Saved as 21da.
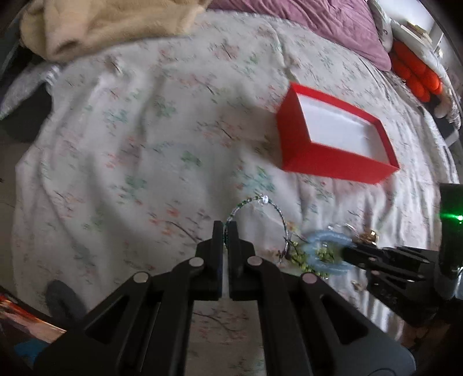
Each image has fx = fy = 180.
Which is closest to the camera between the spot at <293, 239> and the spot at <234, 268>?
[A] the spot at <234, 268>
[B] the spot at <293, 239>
[A]
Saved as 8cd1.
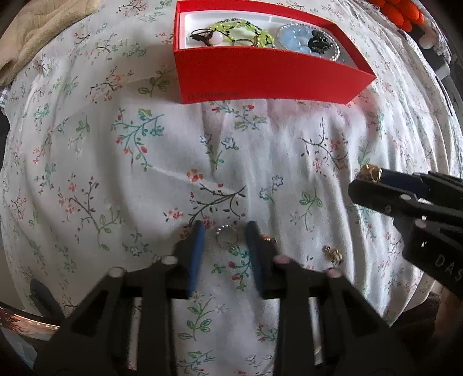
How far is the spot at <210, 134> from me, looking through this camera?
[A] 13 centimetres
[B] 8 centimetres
[A]
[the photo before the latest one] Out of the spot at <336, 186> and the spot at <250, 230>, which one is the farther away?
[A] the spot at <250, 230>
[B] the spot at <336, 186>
[B]
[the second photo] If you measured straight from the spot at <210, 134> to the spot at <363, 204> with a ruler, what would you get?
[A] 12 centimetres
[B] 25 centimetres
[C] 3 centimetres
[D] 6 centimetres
[A]
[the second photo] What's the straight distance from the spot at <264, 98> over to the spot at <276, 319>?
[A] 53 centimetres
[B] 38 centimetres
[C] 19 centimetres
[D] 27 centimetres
[C]
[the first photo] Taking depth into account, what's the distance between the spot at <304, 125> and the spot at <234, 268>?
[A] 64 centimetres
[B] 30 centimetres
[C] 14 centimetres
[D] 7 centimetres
[C]
